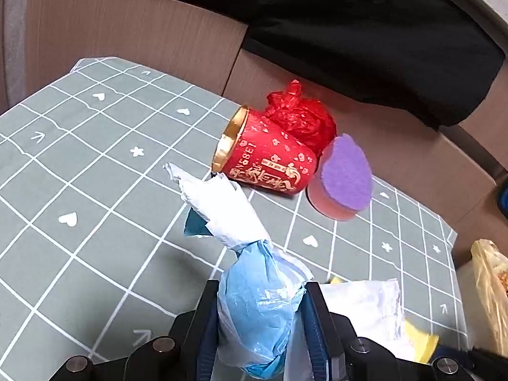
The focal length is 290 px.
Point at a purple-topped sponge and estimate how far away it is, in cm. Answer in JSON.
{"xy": [340, 185], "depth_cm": 29.1}
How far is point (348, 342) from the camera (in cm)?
7.8
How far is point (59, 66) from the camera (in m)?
0.426
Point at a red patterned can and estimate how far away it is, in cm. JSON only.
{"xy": [255, 153], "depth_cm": 24.5}
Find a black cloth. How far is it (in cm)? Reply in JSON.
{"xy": [330, 11], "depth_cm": 27.4}
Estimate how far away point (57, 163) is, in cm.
20.8
